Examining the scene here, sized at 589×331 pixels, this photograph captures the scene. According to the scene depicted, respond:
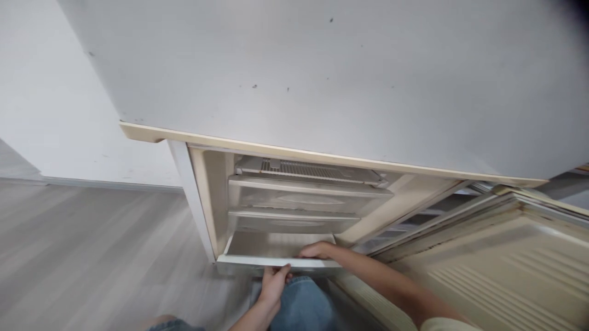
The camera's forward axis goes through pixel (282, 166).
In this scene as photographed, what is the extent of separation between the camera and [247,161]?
34.1 cm

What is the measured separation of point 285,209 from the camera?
0.363m

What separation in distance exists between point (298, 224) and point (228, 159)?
38.9cm

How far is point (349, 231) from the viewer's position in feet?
1.595

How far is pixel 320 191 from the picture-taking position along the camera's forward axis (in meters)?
0.318

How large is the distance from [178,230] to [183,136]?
34.93 inches

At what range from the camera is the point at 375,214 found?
40.7cm

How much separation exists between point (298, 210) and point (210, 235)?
263mm

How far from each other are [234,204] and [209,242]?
8.82 inches

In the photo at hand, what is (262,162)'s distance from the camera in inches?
14.06

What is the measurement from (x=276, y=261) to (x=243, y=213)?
0.221 metres

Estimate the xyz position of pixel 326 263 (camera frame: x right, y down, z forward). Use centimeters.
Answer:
(13.3, 38.8, 42.8)

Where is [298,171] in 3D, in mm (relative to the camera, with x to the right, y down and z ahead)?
(40, 17, 358)

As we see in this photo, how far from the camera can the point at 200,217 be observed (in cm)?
32.2

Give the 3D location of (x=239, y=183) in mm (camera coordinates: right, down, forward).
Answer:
(-87, 45, 289)

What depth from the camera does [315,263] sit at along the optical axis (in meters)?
0.422

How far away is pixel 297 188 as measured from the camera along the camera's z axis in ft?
1.012
